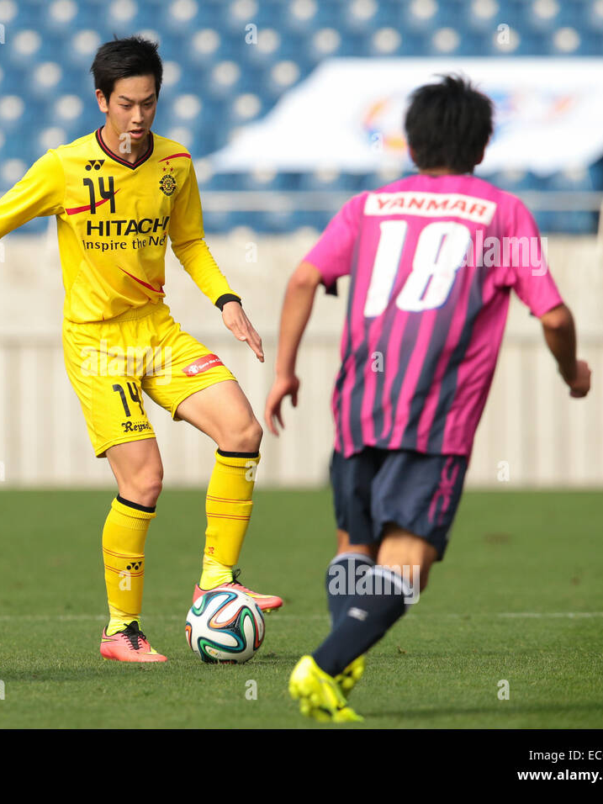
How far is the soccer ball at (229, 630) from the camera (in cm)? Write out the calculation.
Endpoints: (185, 625), (265, 625)
Physical span ≈ 25.4 cm
Apparent span = 265 − 185 = 80 px
Focal length ≈ 1520 px
Distance = focal length × physical span ÷ apparent span = 1520 × 25.4 ÷ 80 = 482.6 cm
